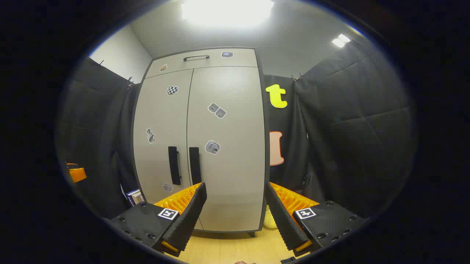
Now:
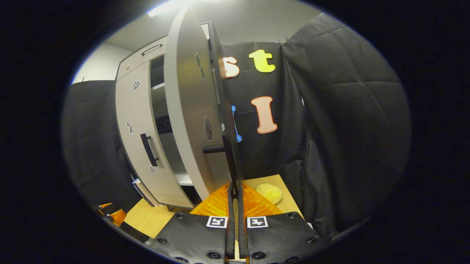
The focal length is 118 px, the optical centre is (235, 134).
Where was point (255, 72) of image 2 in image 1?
[270, 107]
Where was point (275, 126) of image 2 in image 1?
[282, 159]
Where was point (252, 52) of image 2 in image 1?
[269, 86]
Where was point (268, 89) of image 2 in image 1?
[279, 124]
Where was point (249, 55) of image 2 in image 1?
[266, 89]
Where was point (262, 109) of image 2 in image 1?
[273, 143]
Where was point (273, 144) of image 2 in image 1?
[278, 176]
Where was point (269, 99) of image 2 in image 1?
[279, 134]
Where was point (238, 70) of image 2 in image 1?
hidden
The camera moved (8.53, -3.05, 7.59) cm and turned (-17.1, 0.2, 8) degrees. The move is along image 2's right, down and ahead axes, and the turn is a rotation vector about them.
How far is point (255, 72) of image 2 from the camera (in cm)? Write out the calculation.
In image 1: (270, 107)
Lens distortion: too large to triangulate
Depth by eye ≈ 74.9 cm
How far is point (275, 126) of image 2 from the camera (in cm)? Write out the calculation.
In image 1: (282, 159)
Lens distortion: too large to triangulate
Depth by eye ≈ 83.4 cm
